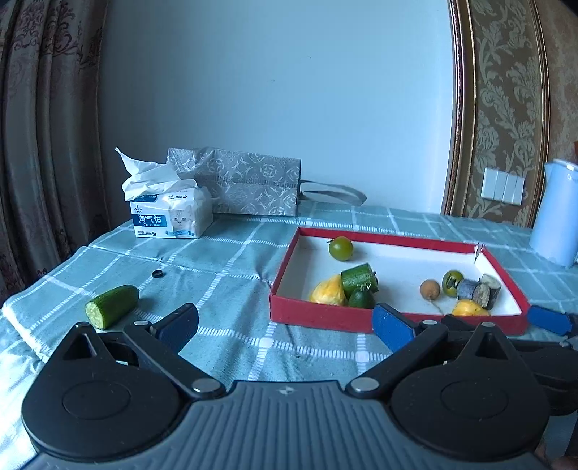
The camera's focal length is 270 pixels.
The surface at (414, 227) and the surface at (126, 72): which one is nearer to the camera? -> The surface at (414, 227) and the surface at (126, 72) differ in depth, and the closer of them is the surface at (414, 227).
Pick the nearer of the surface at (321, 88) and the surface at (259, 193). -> Of the surface at (259, 193) and the surface at (321, 88), the one nearer the lens is the surface at (259, 193).
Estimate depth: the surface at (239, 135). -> In this image, the depth of the surface at (239, 135) is roughly 80.2 centimeters.
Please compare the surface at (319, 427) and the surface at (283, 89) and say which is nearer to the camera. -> In this photo, of the surface at (319, 427) and the surface at (283, 89), the one closer to the camera is the surface at (319, 427).
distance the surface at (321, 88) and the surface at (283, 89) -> The distance separating the surface at (321, 88) and the surface at (283, 89) is roughly 11.5 centimeters.
